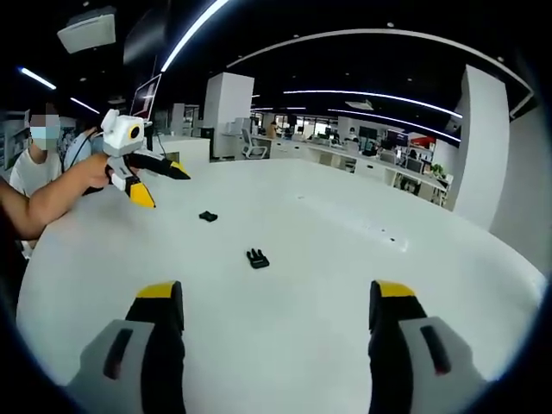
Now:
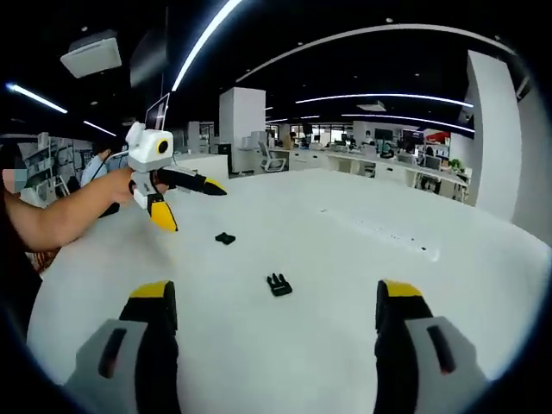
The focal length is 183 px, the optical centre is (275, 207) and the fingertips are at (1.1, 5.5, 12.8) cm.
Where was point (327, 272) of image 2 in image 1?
[302, 251]
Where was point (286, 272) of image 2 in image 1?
[264, 248]
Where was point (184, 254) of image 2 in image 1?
[166, 230]
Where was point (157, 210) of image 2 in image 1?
[136, 191]
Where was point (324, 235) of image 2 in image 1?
[301, 220]
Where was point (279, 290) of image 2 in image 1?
[257, 263]
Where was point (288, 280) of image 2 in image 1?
[266, 255]
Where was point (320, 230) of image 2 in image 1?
[297, 215]
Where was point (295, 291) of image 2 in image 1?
[272, 265]
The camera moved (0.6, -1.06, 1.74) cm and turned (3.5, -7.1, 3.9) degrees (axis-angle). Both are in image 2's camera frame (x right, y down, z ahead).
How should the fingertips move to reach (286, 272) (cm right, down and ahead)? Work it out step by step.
Same point in image 1: (264, 248)
Lens distortion: too large to triangulate
Depth ≈ 22.7 cm
Right of the camera ≈ 1.5 cm
Down from the camera ≈ 8.4 cm
Offset = (right, down, depth) − fingertips = (1.5, 8.4, 22.7) − (1.1, 5.5, 12.8) = (0.4, 2.9, 9.9) cm
Would closing now pinch that exact spot? no
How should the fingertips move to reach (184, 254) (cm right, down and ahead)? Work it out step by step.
Same point in image 1: (166, 230)
Lens distortion: too large to triangulate
Depth ≈ 25.1 cm
Right of the camera ≈ -14.1 cm
Down from the camera ≈ 7.2 cm
Offset = (right, down, depth) − fingertips = (-14.1, 7.2, 25.1) − (1.1, 5.5, 12.8) = (-15.2, 1.7, 12.3) cm
Would closing now pinch that exact spot? no
